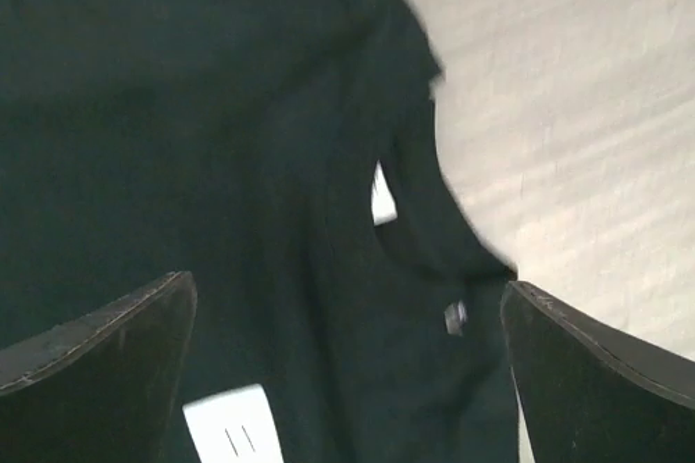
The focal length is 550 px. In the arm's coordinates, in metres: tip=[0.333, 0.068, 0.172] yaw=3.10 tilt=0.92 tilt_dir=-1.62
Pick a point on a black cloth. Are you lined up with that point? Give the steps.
Black cloth: at (160, 85)
Spot straight below the gripper: (349, 272)
Gap right in the picture ~ -0.104 m
Gap up in the picture ~ 0.103 m
Picture right, in the arm's axes = (cos(yaw), sin(yaw)) = (cos(3.10), sin(3.10)) = (-0.999, 0.042)
Picture up, in the arm's axes = (-sin(yaw), cos(yaw)) = (-0.042, -0.999)
Move = gap right * picture right + gap up * picture up = -0.104 * (-0.999, 0.042) + 0.103 * (-0.042, -0.999) = (0.100, -0.107) m
New position = tip + move = (0.333, 0.068) + (0.100, -0.107) = (0.433, -0.039) m
Length of the move = sqrt(0.100**2 + (-0.107)**2) = 0.146 m
Lined up (within 0.02 m)? 0.146 >= 0.02, so no
